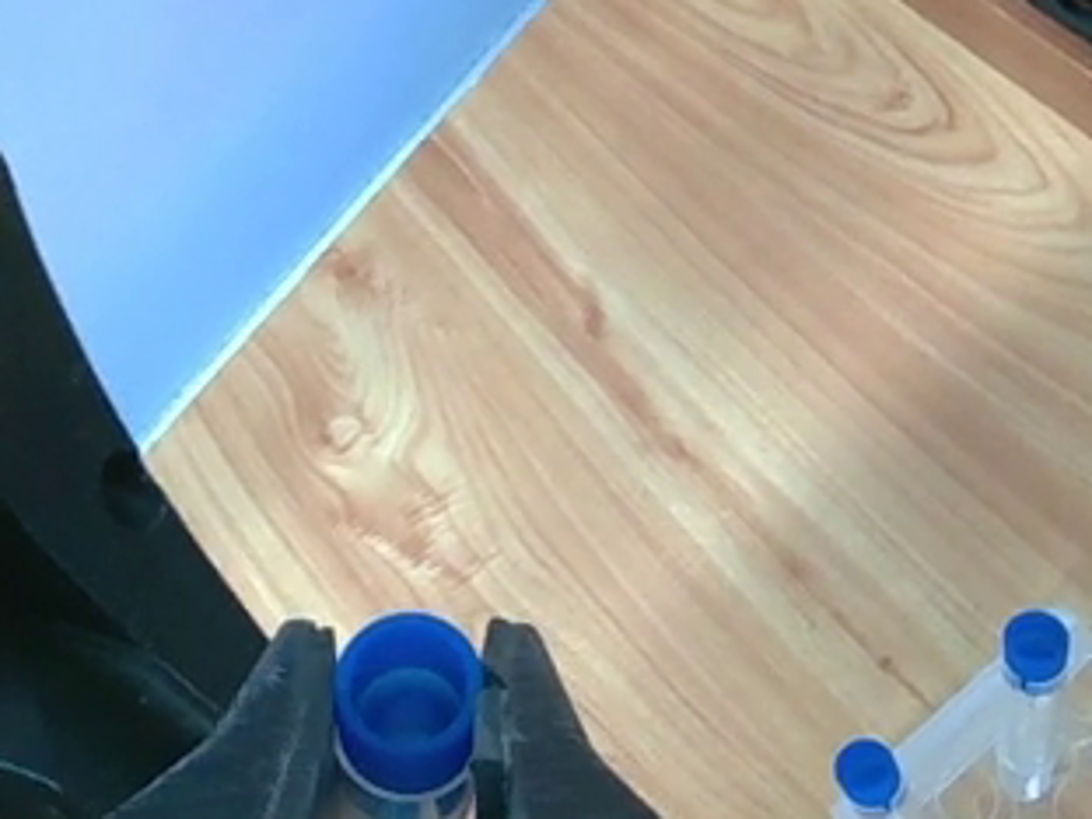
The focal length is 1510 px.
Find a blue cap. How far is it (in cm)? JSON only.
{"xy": [407, 677], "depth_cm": 12.6}
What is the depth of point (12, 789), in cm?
14.5
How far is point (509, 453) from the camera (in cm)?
49.1
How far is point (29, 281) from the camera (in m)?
0.14
